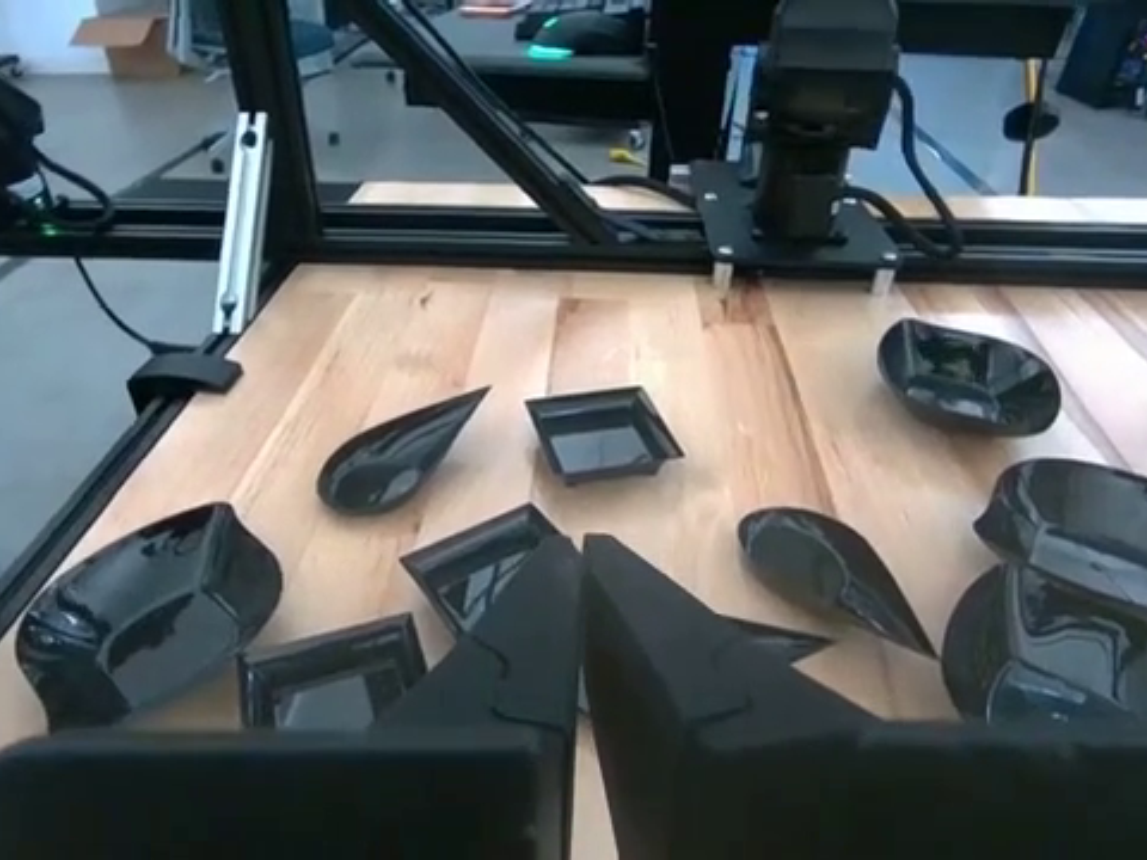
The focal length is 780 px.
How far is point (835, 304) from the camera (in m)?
0.507
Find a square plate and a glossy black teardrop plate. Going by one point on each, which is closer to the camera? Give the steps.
Square plate: at (326, 682), depth ~ 27.0 cm
Glossy black teardrop plate: at (378, 469), depth ~ 36.1 cm
Compare the depths: 27.0 < 36.1
Closer to the camera: square plate
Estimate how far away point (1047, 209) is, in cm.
62.5
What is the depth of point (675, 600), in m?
0.082
